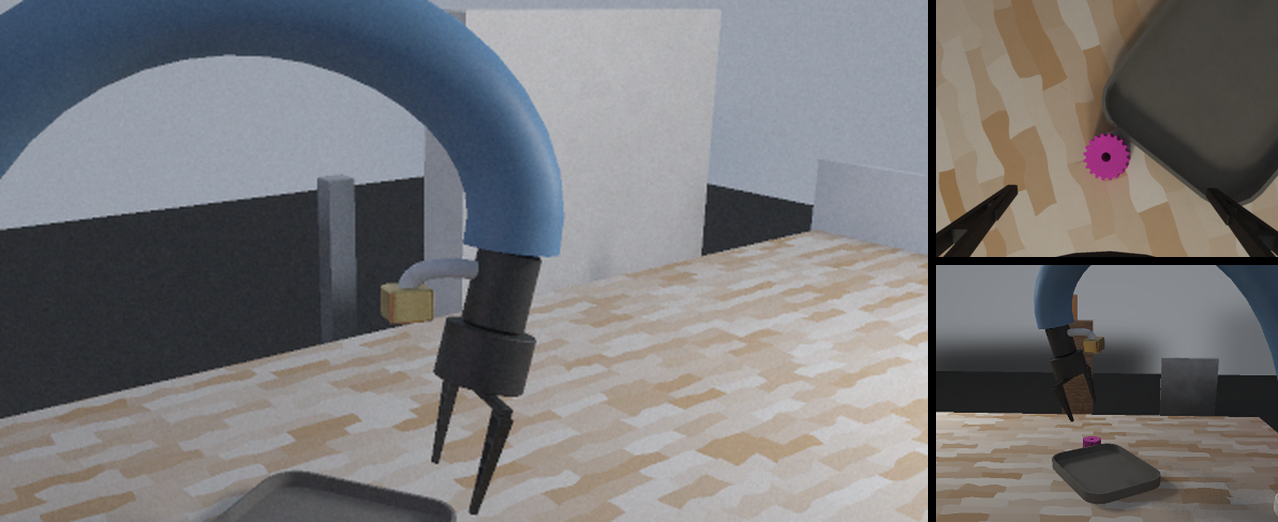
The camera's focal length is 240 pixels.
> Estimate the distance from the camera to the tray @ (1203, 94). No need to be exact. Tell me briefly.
Maybe 198 millimeters.
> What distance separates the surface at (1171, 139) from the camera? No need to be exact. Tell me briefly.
Close to 201 millimeters.
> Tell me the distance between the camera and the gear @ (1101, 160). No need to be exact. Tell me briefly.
About 190 millimeters from the camera.
